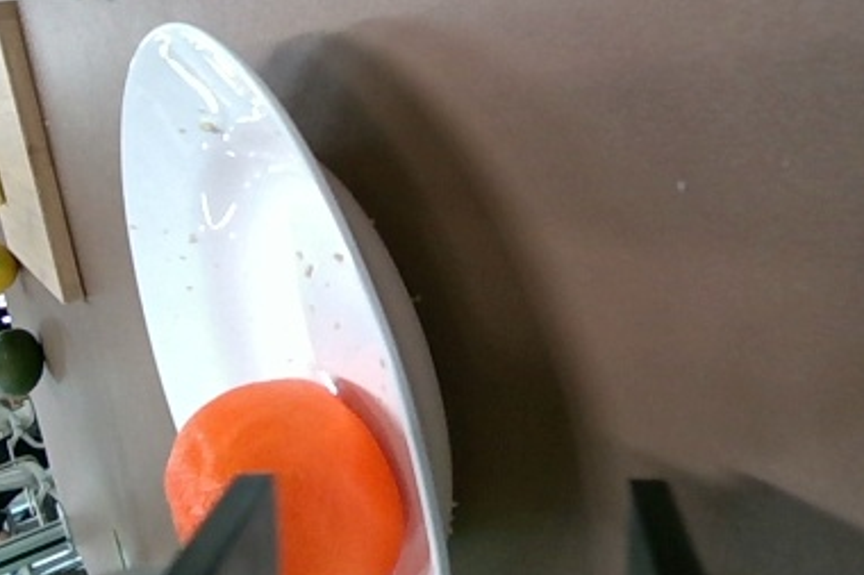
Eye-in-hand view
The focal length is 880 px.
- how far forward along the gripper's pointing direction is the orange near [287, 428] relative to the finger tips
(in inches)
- 3.5 in
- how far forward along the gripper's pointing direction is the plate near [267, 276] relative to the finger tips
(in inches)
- 6.2 in
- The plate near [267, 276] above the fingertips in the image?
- yes
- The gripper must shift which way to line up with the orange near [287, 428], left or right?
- left
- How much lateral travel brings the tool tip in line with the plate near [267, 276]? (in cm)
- 7.7 cm to the left
